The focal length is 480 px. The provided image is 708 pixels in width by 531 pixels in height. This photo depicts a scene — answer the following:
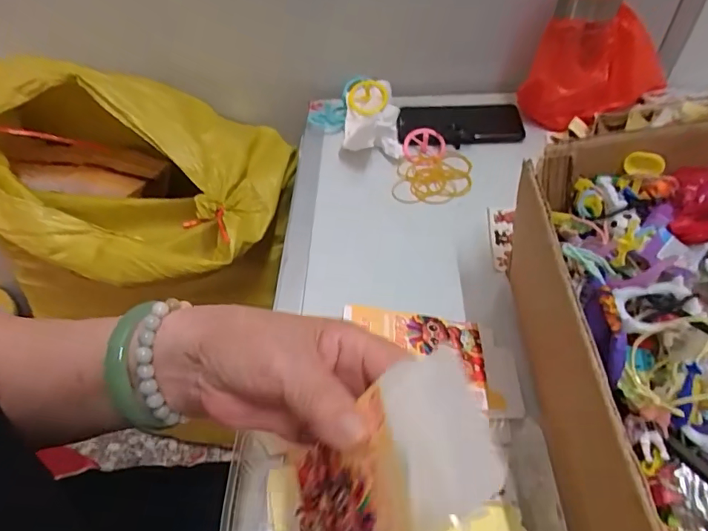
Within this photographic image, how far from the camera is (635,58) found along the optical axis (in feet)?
1.770

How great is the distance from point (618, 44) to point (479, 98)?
0.576 feet

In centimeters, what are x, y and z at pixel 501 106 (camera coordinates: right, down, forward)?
(19.3, -20.9, 62.5)

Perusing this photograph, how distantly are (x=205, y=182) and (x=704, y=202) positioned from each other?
0.478 metres

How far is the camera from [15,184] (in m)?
0.623

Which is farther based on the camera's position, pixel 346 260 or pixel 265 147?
pixel 346 260

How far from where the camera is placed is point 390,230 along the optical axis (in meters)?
0.647

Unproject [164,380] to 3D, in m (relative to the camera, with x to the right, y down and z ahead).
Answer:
(-0.107, 0.065, 0.268)

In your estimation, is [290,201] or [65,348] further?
[290,201]

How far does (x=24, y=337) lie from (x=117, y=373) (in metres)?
0.064

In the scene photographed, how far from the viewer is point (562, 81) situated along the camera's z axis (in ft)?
1.789

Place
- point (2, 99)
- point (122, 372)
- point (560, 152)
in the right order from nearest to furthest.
point (122, 372)
point (560, 152)
point (2, 99)

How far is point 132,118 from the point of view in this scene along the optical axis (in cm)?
54.1

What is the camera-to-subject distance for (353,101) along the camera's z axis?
62.1cm

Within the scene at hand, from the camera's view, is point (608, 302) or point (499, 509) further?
point (499, 509)

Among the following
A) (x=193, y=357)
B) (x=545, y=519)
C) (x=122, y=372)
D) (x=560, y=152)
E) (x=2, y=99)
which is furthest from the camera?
(x=2, y=99)

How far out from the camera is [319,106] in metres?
0.669

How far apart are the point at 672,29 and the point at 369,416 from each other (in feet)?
2.158

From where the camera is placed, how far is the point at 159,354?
264 millimetres

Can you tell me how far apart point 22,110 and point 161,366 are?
68.5 cm

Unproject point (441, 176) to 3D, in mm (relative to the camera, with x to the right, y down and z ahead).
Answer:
(104, -106, 562)

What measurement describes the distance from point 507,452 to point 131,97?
1.724ft

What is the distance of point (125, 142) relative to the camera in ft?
2.498
